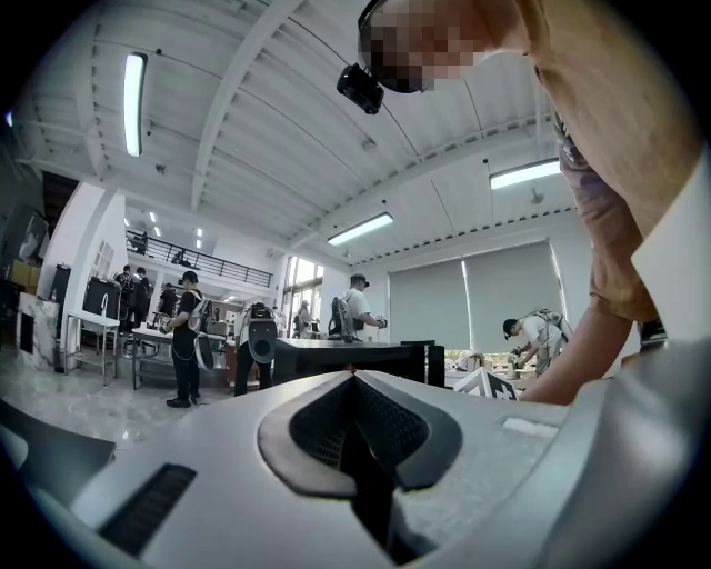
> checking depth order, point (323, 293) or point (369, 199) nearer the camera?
Point (369, 199) is nearer.
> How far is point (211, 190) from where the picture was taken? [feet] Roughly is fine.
I'd estimate 6 feet.
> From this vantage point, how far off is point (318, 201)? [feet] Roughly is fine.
It's 8 feet away.
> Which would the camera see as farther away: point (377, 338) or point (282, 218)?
Point (377, 338) is further away.
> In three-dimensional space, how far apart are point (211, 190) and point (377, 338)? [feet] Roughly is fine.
Roughly 14 feet.
